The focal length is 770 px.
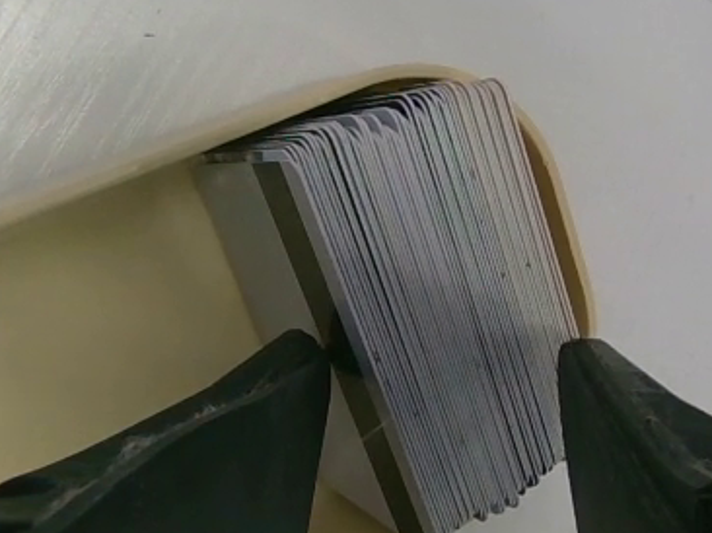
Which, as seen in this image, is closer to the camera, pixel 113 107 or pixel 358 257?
pixel 358 257

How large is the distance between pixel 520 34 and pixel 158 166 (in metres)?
0.107

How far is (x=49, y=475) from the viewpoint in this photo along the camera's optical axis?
8.1cm

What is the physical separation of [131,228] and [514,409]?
8.9 cm

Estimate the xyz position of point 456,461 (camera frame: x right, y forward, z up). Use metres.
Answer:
(0.020, 0.145, -0.038)

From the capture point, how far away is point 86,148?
0.172 m

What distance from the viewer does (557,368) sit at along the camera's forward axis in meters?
0.152

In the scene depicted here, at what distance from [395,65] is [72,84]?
0.074m

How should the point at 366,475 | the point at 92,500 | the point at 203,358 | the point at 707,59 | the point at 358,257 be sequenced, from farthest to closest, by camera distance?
the point at 707,59 → the point at 203,358 → the point at 366,475 → the point at 358,257 → the point at 92,500

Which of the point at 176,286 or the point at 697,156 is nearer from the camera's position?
the point at 176,286

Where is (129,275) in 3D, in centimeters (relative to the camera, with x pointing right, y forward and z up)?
(-4.8, 17.1, -0.2)

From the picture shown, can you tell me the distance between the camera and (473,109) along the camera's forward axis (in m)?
0.139

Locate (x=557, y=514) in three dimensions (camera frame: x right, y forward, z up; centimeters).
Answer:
(6.9, 25.3, -8.5)

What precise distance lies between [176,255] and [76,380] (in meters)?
0.033

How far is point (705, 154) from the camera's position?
0.821 feet

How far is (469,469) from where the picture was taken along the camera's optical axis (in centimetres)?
14.7

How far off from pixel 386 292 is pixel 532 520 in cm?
14.8

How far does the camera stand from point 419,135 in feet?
0.443

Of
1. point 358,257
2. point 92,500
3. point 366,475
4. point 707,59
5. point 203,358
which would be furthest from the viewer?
point 707,59

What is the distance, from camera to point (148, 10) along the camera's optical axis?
173 mm

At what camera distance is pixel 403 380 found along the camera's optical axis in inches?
5.48

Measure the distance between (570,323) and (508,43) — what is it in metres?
0.092

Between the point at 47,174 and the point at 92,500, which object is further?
the point at 47,174
